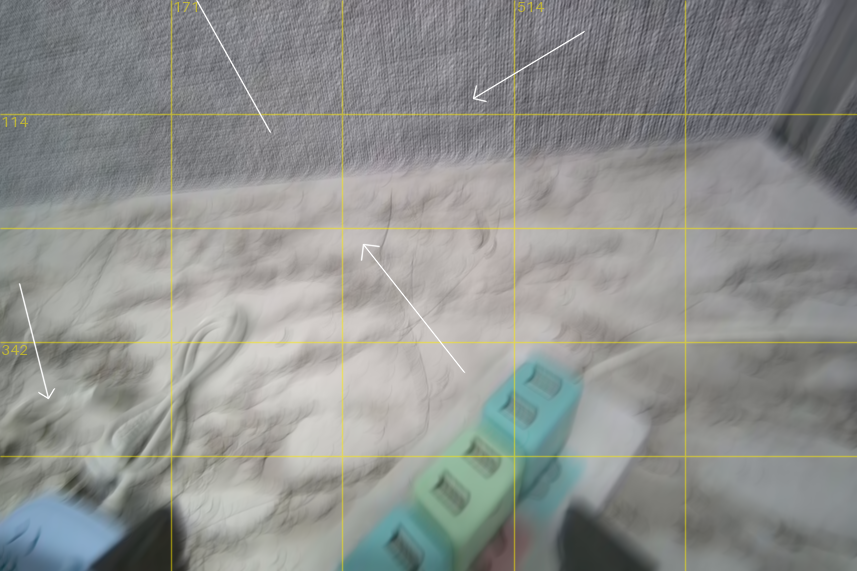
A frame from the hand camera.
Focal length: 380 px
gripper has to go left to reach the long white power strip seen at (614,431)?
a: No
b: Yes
a
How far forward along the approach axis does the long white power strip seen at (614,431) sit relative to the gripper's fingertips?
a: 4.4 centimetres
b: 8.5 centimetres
b
